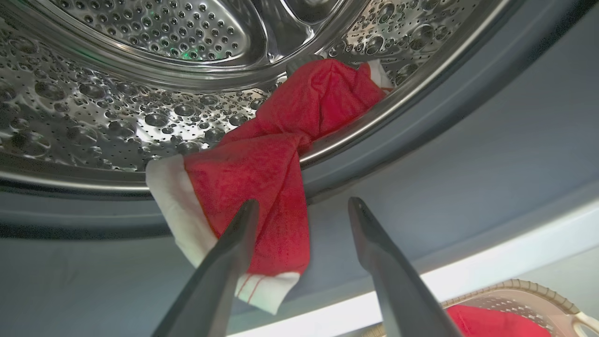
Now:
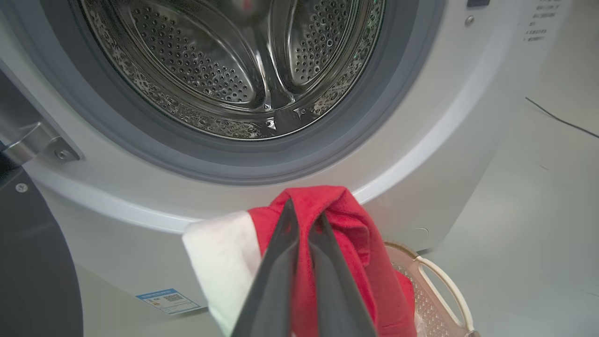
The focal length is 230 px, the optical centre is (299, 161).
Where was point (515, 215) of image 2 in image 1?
out of view
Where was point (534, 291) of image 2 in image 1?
out of view
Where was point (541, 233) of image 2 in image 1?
out of view
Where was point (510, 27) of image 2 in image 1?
out of view
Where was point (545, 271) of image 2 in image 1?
out of view
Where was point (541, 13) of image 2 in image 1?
out of view
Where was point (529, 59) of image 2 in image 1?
out of view
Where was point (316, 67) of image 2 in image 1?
out of view
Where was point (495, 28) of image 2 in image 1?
out of view
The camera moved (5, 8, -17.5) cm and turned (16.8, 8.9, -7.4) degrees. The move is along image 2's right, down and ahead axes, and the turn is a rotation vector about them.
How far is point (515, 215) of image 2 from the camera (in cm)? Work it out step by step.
In image 1: out of view, so can't triangulate
Estimated depth: about 55.5 cm
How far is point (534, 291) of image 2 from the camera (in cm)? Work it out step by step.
In image 1: out of view, so can't triangulate
Estimated depth: about 41.3 cm
